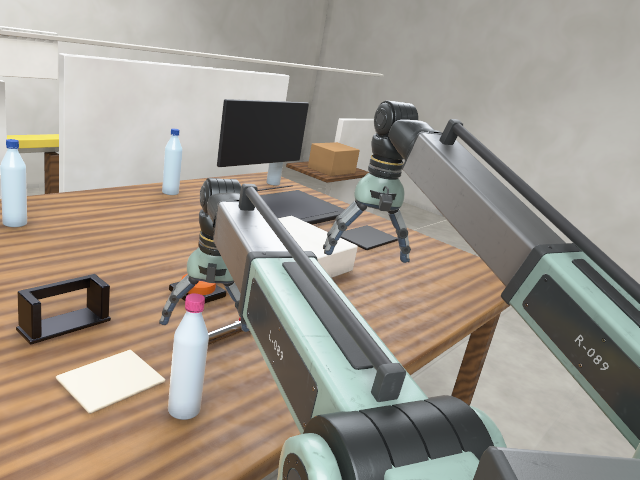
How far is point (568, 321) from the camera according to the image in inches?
23.31

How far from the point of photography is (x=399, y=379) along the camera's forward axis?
1.430 ft

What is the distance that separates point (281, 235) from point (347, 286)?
1.01m

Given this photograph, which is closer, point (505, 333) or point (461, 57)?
point (505, 333)

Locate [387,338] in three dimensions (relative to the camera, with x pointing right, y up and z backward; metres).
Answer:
(0.175, -0.255, -1.383)

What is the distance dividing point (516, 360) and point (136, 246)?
2179mm

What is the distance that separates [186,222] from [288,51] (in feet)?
13.64

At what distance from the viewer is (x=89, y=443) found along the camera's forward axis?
0.89 metres

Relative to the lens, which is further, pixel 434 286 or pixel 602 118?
pixel 602 118

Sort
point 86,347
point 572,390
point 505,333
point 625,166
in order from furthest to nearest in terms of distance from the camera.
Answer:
point 625,166 → point 505,333 → point 572,390 → point 86,347

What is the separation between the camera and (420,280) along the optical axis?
177.5 centimetres

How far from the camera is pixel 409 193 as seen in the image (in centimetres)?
552.5

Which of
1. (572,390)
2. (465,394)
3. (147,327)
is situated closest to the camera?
(147,327)

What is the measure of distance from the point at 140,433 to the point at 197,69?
2144mm

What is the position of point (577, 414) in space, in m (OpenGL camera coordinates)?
(1.229, -0.833, -2.546)

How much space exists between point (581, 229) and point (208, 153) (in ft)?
10.70

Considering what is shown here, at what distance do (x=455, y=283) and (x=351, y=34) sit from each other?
4497 mm

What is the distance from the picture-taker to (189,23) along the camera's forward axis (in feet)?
15.07

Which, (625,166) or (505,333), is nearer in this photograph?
(505,333)

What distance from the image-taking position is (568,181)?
14.822 feet

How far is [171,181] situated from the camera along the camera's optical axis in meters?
2.11

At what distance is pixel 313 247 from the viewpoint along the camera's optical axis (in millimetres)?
1639

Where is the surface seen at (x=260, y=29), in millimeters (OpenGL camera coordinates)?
(-580, 2051, -5201)
